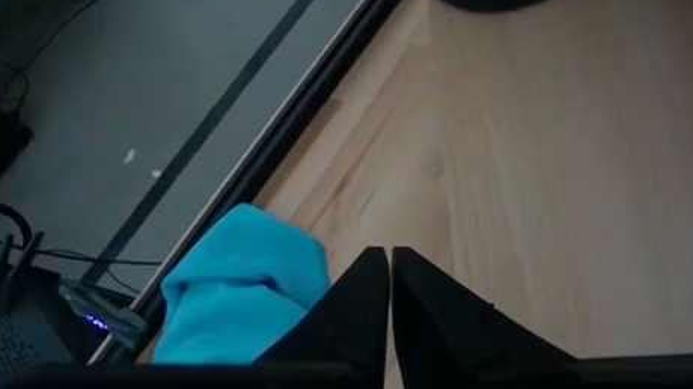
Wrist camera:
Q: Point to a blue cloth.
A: (x=235, y=291)
